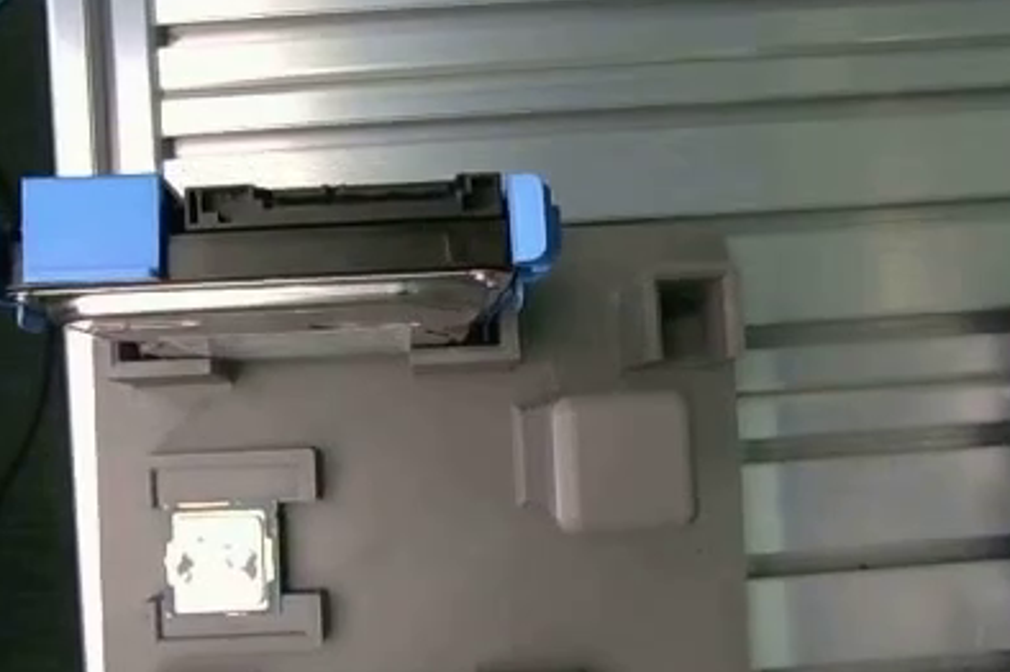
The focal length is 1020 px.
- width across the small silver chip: 3.5 cm
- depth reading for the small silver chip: 32.6 cm
